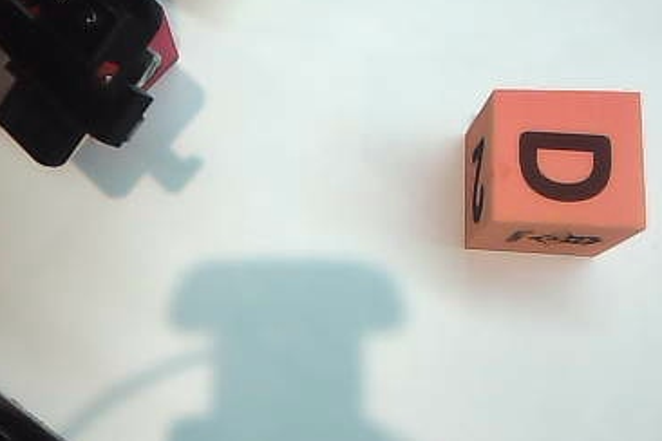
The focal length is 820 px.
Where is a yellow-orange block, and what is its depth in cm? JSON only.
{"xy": [552, 156], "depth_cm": 29.1}
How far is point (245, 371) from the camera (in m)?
0.33
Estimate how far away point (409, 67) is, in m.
0.36
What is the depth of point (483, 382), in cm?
32.3
